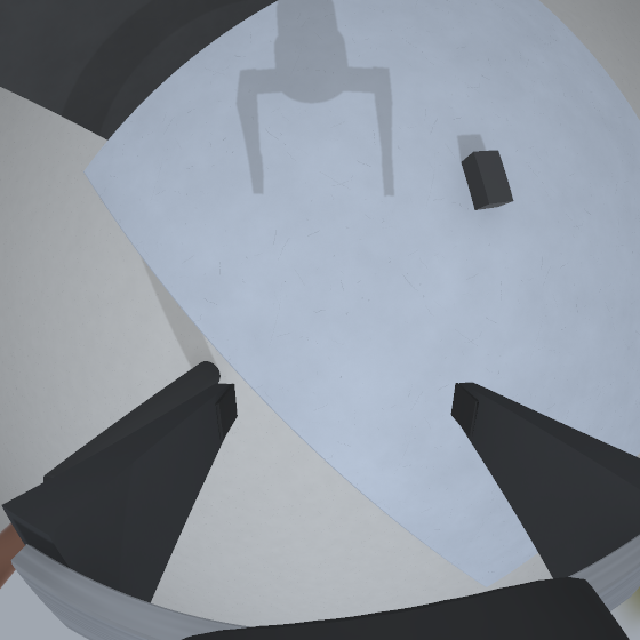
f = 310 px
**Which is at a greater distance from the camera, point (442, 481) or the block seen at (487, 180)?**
Point (442, 481).

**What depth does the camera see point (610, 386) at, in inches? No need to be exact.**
Around 10 inches.

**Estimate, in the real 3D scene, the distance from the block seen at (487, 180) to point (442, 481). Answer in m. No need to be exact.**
Around 0.29 metres.

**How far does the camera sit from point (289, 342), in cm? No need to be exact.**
Around 26 centimetres.

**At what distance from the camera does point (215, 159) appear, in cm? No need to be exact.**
Around 24 centimetres.

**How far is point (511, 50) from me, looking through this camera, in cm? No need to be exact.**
Around 20 centimetres.

